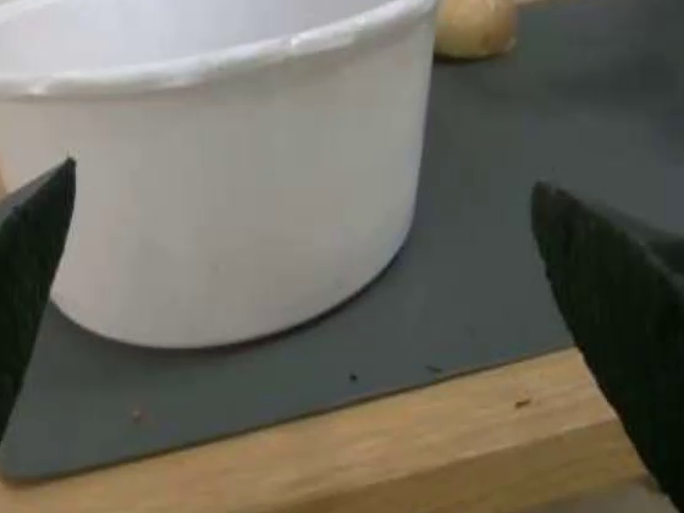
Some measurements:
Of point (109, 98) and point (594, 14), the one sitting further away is point (594, 14).
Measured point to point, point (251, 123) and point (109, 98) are 1.7 inches apart.
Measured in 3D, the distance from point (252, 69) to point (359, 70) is 1.6 inches.
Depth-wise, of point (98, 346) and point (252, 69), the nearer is point (252, 69).
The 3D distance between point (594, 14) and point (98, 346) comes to 19.0 inches.
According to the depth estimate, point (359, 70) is 7.6 inches from the camera.
